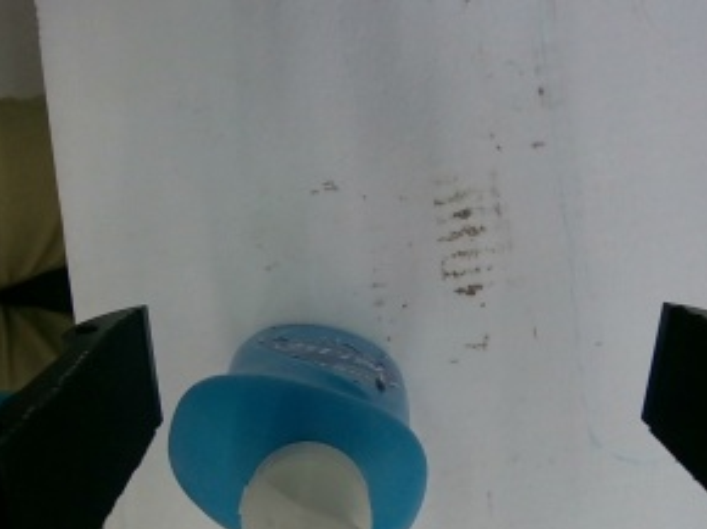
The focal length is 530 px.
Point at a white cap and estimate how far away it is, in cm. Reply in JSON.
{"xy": [305, 510], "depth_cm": 12.2}
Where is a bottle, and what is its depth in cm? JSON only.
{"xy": [296, 449], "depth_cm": 14.1}
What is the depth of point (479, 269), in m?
0.32
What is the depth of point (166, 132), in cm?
31.4
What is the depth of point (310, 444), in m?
0.14
